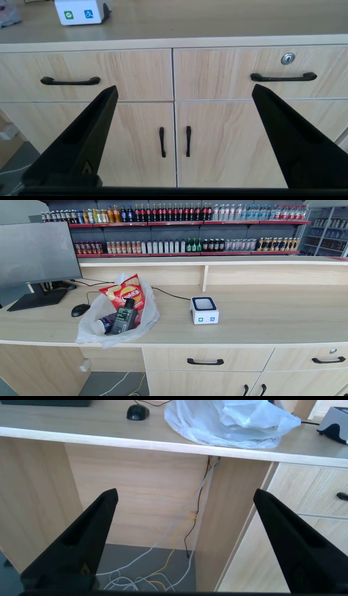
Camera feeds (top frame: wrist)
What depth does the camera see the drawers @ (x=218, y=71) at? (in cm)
Around 38.8 cm.
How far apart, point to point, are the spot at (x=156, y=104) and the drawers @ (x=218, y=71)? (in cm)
Around 17.0 cm.
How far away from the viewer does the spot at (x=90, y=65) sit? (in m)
Around 0.368 m.
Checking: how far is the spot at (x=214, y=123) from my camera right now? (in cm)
Around 47.5 cm.
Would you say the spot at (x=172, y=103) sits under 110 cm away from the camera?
Yes.
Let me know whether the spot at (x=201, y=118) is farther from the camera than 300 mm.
Yes.
